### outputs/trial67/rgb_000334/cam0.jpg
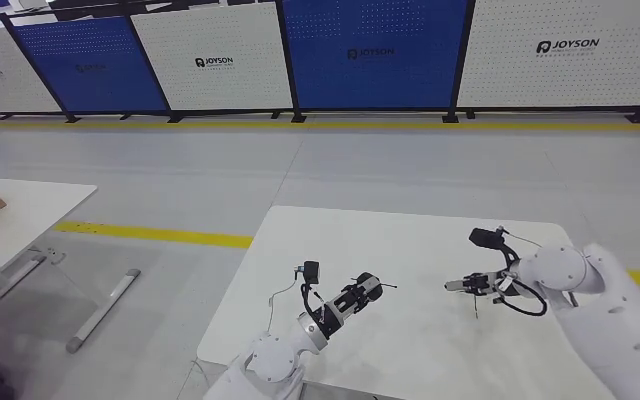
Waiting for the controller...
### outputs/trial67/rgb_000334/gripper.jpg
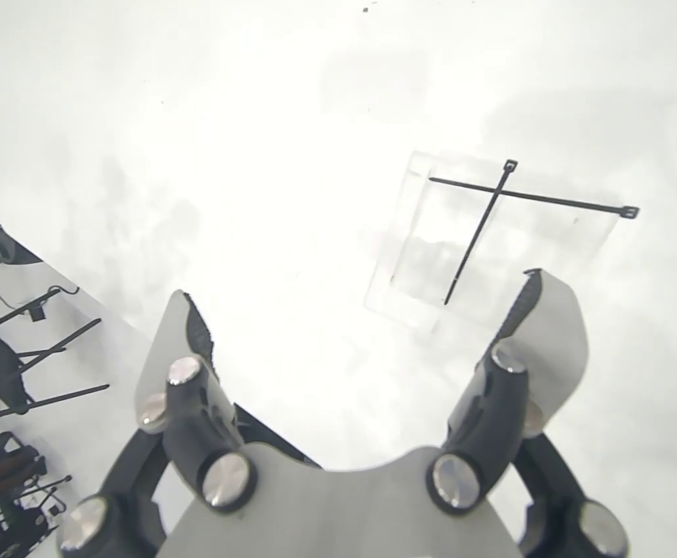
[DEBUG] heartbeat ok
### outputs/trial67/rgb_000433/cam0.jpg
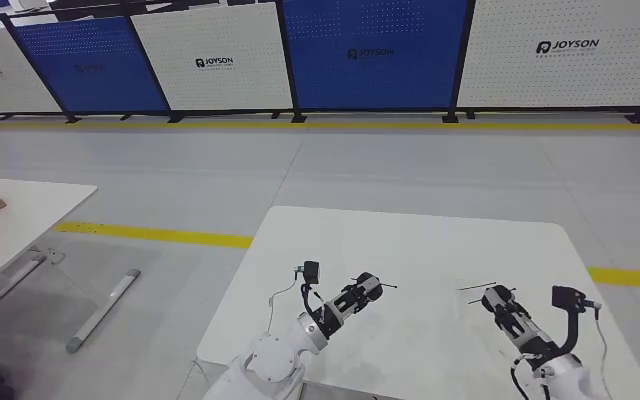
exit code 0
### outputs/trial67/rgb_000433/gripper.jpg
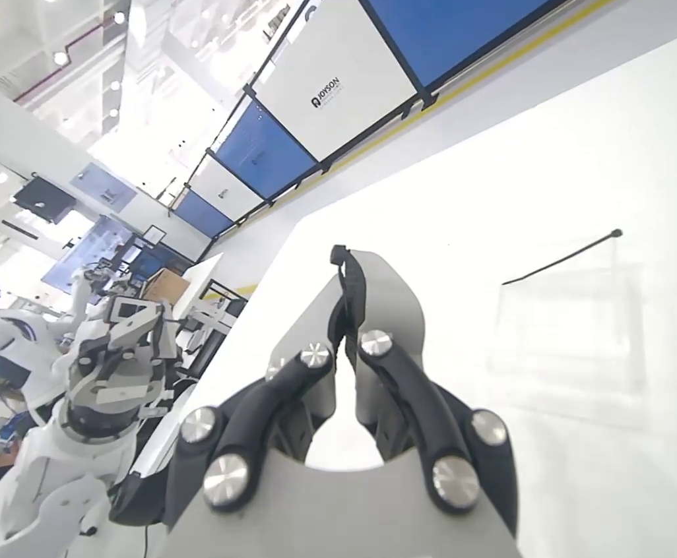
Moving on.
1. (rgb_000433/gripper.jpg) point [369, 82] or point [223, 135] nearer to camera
Point [369, 82]
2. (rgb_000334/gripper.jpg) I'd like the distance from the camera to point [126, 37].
Roughly 27 centimeters
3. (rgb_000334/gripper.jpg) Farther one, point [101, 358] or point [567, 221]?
Point [101, 358]
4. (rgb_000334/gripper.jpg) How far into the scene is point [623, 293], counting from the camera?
Roughly 15 centimeters
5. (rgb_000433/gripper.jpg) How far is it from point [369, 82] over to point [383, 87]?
Roughly 11 centimeters
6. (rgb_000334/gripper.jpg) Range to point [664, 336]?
Roughly 14 centimeters
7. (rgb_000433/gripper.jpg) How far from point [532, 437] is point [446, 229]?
Roughly 25 centimeters
